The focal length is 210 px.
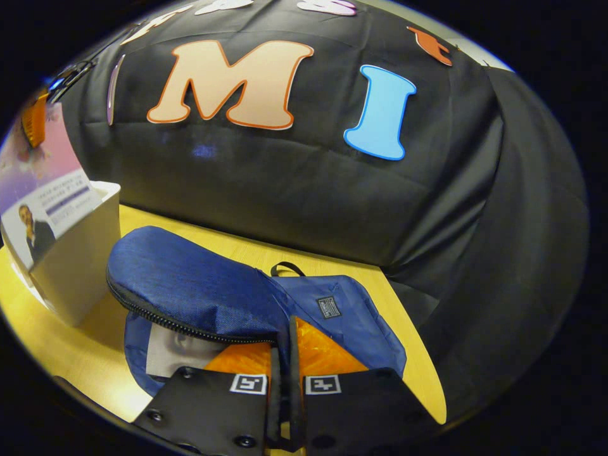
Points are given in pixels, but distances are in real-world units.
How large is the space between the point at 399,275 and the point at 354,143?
503 millimetres

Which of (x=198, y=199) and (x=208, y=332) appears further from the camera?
(x=198, y=199)

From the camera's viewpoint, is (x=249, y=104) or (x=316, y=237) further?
(x=316, y=237)

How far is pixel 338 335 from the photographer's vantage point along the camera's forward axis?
9.35 inches

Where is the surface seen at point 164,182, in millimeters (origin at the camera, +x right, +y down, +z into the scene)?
(-391, -151, 465)

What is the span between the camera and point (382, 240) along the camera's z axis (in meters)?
0.565

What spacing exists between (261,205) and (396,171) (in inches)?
14.18

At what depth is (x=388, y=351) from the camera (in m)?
0.205

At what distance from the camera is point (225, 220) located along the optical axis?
530mm

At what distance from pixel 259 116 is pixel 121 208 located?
0.578m

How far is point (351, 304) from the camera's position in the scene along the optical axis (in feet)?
0.988

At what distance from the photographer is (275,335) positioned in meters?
0.104

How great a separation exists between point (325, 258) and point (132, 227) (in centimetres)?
57.9

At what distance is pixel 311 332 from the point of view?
11.7 cm

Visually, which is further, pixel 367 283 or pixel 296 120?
pixel 367 283

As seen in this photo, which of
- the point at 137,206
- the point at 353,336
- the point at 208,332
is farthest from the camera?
the point at 137,206

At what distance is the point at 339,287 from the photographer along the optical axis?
341mm

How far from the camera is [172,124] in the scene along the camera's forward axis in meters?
0.373

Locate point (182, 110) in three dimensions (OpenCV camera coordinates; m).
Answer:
(-0.289, -0.334, 0.352)

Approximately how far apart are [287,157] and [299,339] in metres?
0.429

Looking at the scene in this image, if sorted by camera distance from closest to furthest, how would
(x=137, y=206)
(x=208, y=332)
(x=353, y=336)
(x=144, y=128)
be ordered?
(x=208, y=332)
(x=353, y=336)
(x=144, y=128)
(x=137, y=206)

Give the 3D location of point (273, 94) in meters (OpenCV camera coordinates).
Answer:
(-0.060, -0.341, 0.360)

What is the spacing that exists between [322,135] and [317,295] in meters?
0.380
